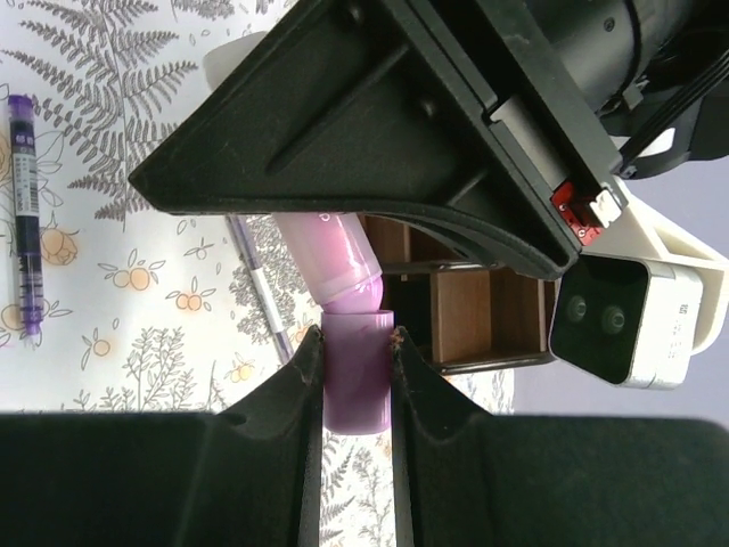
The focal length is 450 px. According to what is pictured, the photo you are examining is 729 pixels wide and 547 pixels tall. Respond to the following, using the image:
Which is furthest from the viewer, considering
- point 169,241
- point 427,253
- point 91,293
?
point 427,253

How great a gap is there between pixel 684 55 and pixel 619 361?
116mm

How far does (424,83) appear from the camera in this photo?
0.369ft

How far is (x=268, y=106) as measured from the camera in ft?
0.378

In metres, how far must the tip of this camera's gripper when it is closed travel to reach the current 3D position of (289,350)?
0.190

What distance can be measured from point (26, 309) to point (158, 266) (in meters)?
0.070

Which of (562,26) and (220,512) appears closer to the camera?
(220,512)

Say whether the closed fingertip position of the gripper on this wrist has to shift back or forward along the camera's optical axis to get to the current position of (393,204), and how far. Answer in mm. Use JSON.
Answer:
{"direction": "back", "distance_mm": 28}

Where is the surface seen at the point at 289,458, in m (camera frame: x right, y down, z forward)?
(-0.013, 0.030, 0.074)

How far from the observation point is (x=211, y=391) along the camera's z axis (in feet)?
0.949

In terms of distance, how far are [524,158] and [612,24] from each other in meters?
0.047

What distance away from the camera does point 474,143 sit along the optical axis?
0.116 meters

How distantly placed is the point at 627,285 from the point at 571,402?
0.521m

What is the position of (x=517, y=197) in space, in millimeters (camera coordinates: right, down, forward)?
(41, -22, 120)

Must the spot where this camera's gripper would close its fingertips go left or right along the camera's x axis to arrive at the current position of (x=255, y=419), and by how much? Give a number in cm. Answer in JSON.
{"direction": "left", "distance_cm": 1.7}

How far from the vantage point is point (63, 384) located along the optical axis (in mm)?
229

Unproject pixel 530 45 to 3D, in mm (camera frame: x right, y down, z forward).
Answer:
(40, -57, 107)

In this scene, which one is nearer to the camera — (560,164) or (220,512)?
(220,512)

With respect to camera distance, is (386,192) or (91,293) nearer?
(386,192)

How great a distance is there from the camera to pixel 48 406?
22.4 cm

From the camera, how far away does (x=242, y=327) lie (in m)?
0.308

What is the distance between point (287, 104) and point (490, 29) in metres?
0.053

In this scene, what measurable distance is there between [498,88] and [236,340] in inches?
9.52

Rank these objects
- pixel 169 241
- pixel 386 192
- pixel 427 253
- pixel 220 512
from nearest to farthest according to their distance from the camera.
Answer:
pixel 220 512, pixel 386 192, pixel 169 241, pixel 427 253

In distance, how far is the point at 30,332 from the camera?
21.5 cm

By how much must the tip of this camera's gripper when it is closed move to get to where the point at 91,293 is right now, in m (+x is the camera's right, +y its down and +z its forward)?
(-0.147, -0.011, 0.091)

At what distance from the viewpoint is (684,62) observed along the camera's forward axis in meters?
0.163
